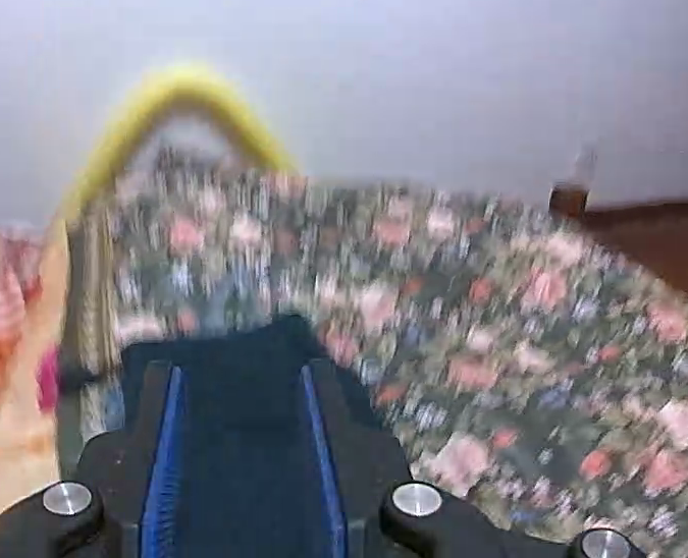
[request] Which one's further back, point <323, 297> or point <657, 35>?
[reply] point <657, 35>
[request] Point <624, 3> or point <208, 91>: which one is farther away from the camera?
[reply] point <624, 3>
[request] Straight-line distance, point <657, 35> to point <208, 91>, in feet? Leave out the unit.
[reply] 4.7
